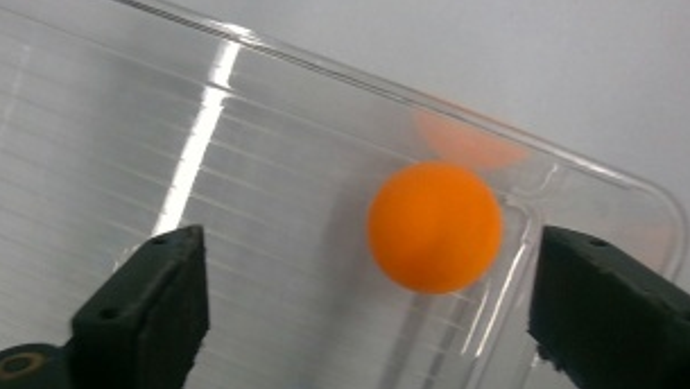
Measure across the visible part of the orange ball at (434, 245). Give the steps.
Physical size ≈ 3.8 cm
Opposite edges: (434, 163), (434, 292)
Apparent size = 292 - 163 = 129 px
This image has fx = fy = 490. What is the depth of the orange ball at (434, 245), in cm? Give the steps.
Distance from the camera = focal length * physical size / apparent size = 490 * 3.8 / 129 = 14.4 cm
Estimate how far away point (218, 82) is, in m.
0.184
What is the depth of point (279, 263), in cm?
18.6
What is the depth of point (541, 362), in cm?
18.1
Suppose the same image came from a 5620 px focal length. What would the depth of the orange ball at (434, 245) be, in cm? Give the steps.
Distance from the camera = focal length * physical size / apparent size = 5620 * 3.8 / 129 = 165.6 cm
